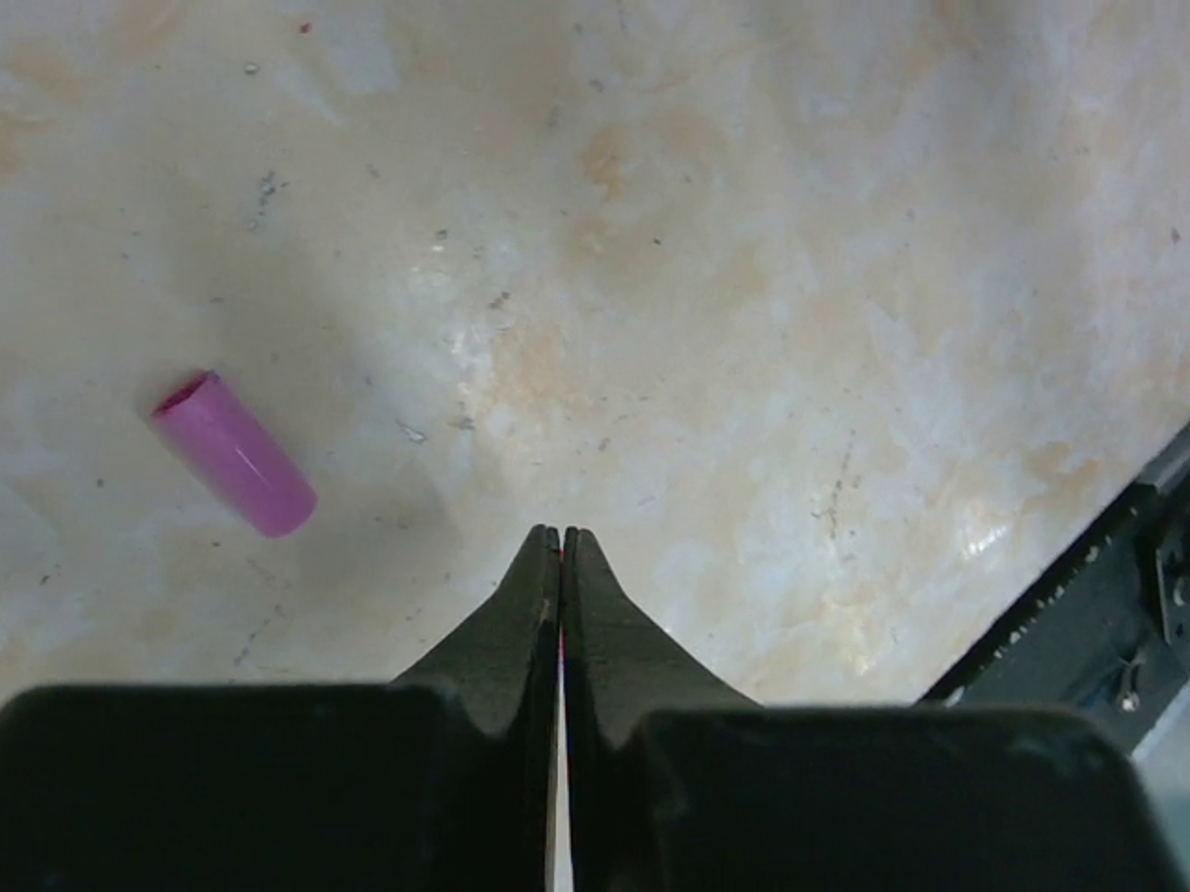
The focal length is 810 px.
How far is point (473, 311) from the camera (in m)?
0.165
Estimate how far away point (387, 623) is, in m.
0.168
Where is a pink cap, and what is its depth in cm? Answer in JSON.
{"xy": [205, 419], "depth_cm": 13.9}
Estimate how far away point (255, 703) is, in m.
0.034
